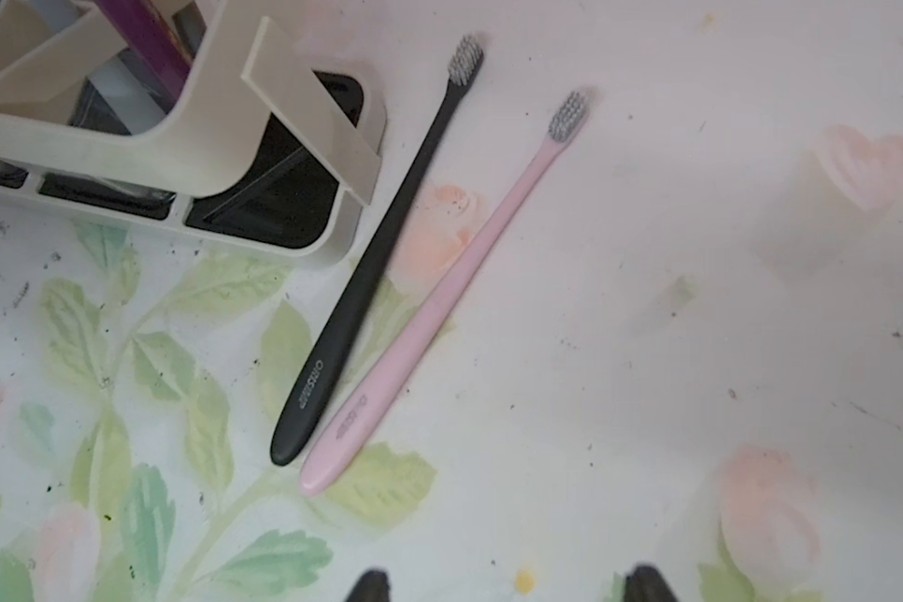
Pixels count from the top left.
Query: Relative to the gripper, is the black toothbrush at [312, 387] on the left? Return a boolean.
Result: True
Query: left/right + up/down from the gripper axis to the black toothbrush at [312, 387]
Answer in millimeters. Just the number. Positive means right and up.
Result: -78, -75
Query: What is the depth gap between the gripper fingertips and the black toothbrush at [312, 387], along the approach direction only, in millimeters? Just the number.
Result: 136
